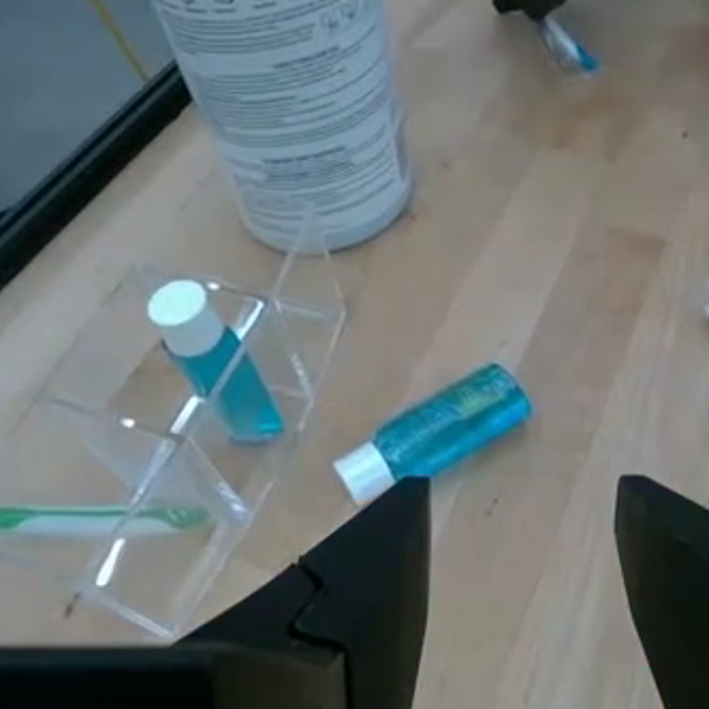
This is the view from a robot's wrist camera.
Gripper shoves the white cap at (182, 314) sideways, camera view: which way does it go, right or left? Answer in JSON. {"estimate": "left"}
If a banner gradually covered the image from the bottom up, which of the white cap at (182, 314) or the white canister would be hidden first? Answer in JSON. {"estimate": "the white cap"}
